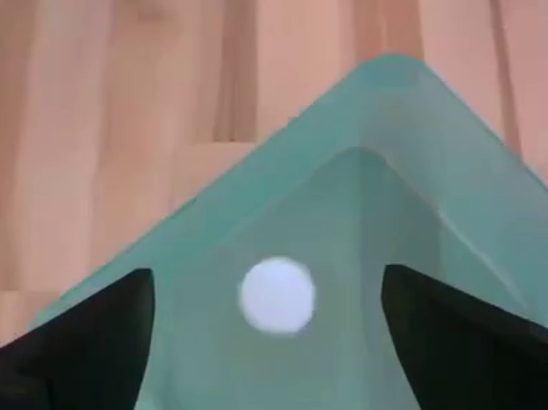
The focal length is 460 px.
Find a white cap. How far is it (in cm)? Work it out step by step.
Position in the image: (276, 295)
Edge pixels: (277, 256), (277, 333)
Apparent size = 333 - 256 = 77 px
Actual size ~ 3.8 cm
Distance from the camera = focal length * actual size / apparent size = 460 * 3.8 / 77 = 22.7 cm
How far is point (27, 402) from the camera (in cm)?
5.4
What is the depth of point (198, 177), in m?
0.252
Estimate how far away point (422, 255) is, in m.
0.229
